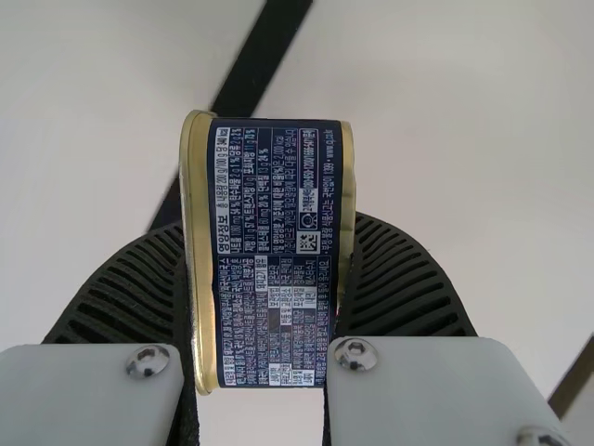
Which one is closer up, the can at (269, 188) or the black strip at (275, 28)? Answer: the can
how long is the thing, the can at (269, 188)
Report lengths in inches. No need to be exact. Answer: 3 inches
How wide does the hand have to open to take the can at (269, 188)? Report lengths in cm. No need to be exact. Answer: 5 centimeters
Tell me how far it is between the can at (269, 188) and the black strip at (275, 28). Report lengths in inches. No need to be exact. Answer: 6 inches
